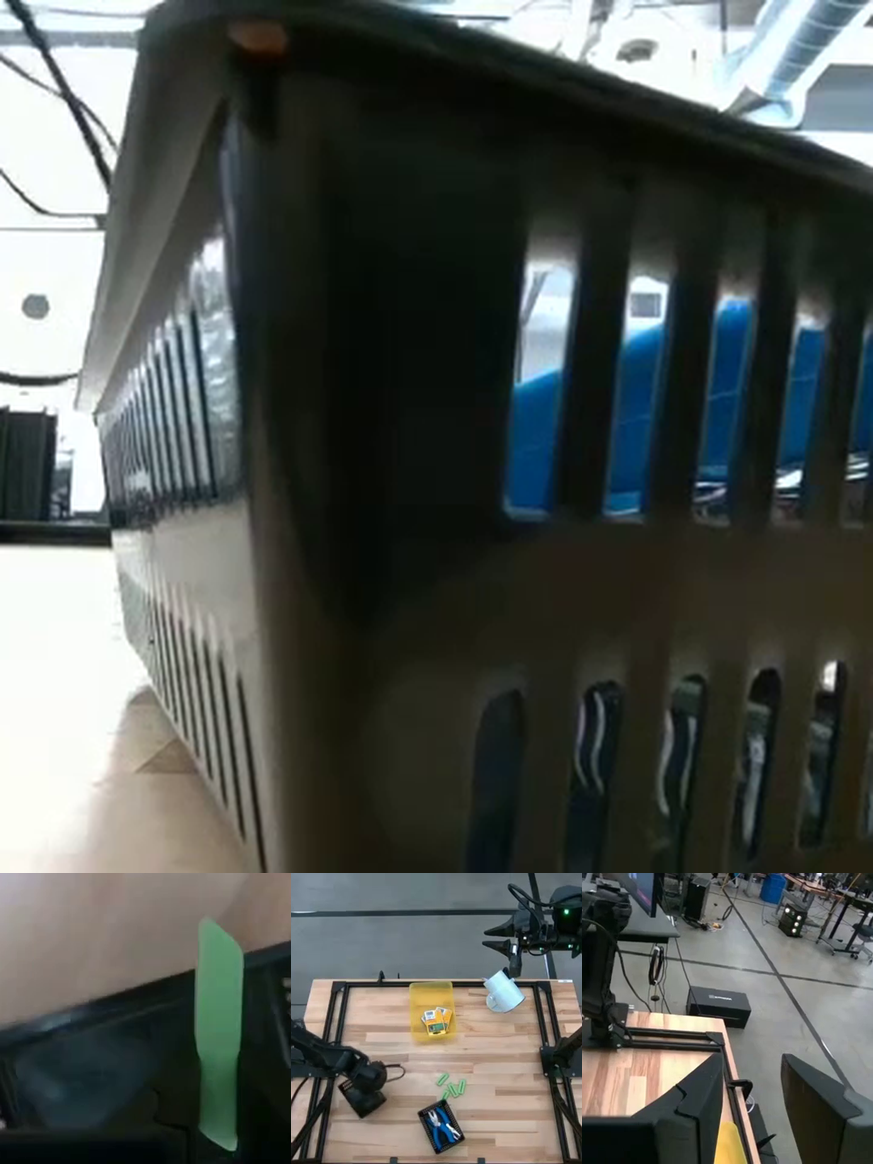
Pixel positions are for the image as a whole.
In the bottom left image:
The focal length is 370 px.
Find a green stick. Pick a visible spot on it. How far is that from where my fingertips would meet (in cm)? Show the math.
Where the fingertips would meet: pixel (216, 1050), depth ≈ 11.0 cm
Green stick: pixel (218, 1028), depth ≈ 8.8 cm
Ahead = object depth - fingertip depth = 8.8 - 11.0 = -2.2 cm
Right of the fingertips ≈ -0.1 cm
Down from the fingertips ≈ -0.9 cm
Total distance = sqrt(ahead^2 + right^2 + down^2) = sqrt((-2.2)^2 + (-0.1)^2 + (-0.9)^2) = 2.4 cm
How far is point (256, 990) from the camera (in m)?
0.170
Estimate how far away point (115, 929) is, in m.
0.156
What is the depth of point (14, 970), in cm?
15.2
